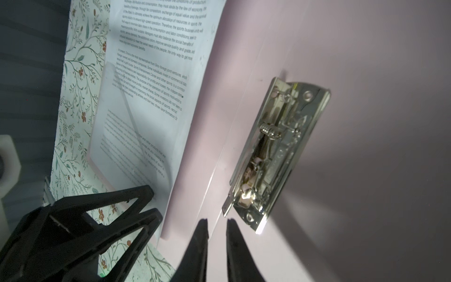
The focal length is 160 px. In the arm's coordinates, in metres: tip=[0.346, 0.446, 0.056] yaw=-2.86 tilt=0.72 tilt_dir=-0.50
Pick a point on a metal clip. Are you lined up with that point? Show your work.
Metal clip: at (295, 102)
Where the gripper would land, going straight down: (237, 208)
Offset right in the image ≈ 0.042 m
Offset up in the image ≈ 0.070 m
Image right, in the arm's axes = (cos(yaw), sin(yaw)) = (cos(-2.86), sin(-2.86)) = (-0.961, -0.278)
Image up, in the arm's axes = (-sin(yaw), cos(yaw)) = (0.278, -0.961)
Move = offset right * image right + offset up * image up = 0.042 * (-0.961, -0.278) + 0.070 * (0.278, -0.961) = (-0.021, -0.079) m
New position = tip + move = (0.346, 0.446) + (-0.021, -0.079) = (0.325, 0.367) m
Length of the move = sqrt((-0.021)^2 + (-0.079)^2) = 0.082 m
Lined up (within 0.02 m)? 0.082 >= 0.02, so no
